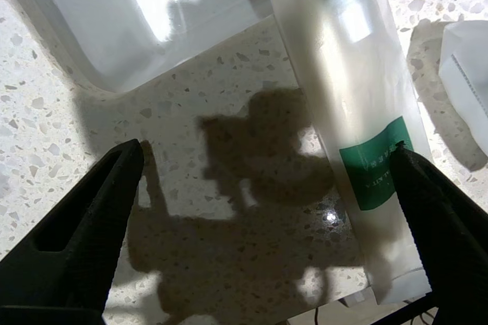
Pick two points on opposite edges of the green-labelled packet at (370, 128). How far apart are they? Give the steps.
Physical size: about 4.0 cm
Opposite edges: (322, 144), (420, 112)
Size in pixels = sqrt((420 - 322)^2 + (144 - 112)^2) = 103 px
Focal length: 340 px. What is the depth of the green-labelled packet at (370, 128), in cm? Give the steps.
Depth = focal length * physical size / size in pixels = 340 * 4.0 / 103 = 13.2 cm
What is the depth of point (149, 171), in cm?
13.9
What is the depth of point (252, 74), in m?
0.125
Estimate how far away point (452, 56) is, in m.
0.101
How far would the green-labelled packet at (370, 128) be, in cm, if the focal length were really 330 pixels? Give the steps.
Depth = focal length * physical size / size in pixels = 330 * 4.0 / 103 = 12.8 cm
